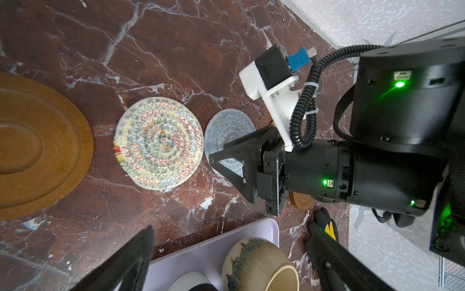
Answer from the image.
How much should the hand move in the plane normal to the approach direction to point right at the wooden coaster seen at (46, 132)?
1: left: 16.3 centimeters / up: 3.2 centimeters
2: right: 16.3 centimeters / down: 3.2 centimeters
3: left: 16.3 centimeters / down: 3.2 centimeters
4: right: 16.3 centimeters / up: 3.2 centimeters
1
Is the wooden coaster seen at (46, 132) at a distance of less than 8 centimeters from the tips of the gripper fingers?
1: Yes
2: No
2
